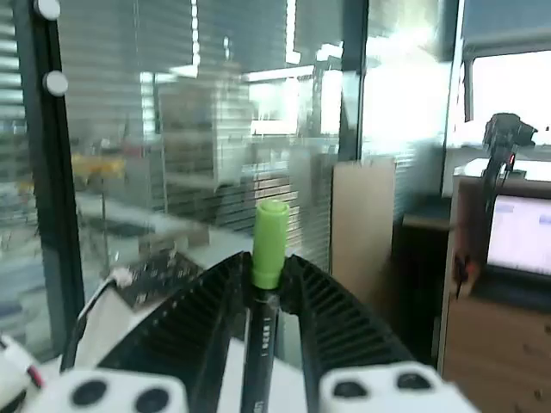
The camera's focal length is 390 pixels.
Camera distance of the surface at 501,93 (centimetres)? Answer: About 221.0 cm
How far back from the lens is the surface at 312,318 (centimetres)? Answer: About 9.9 cm
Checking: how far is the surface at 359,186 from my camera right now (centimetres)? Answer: About 144.1 cm
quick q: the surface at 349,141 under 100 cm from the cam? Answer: No
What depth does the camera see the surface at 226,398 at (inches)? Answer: About 22.4 in
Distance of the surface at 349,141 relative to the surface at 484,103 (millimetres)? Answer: About 1336 mm
